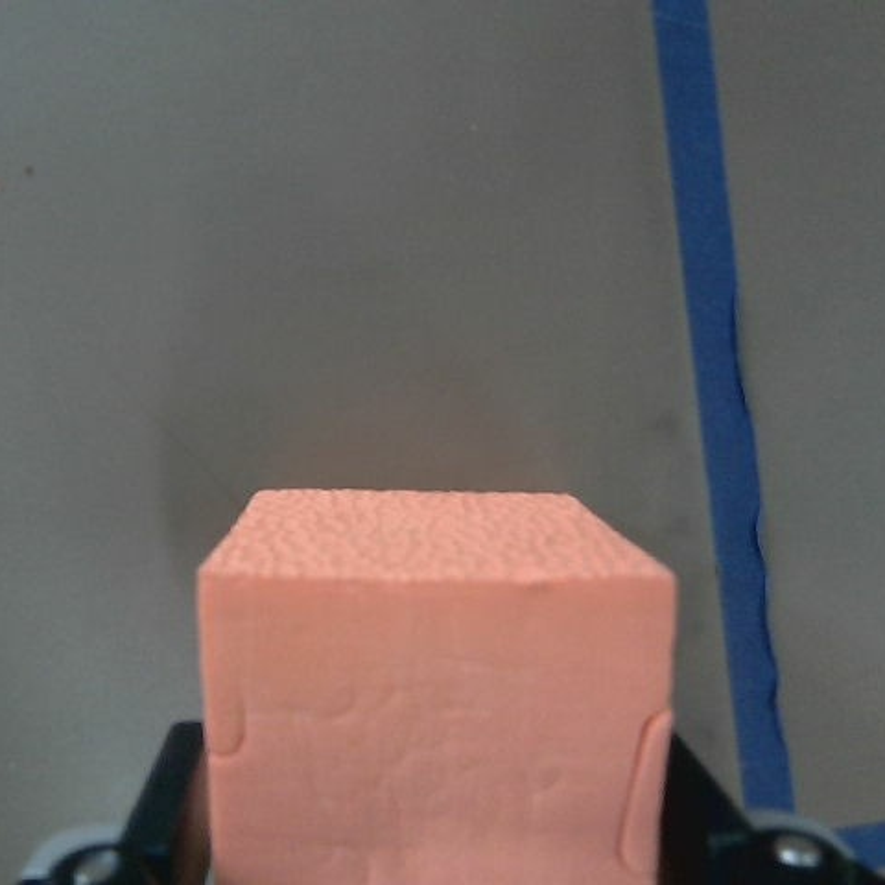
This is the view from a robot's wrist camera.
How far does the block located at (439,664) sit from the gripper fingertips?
Estimated at 0.061 m.
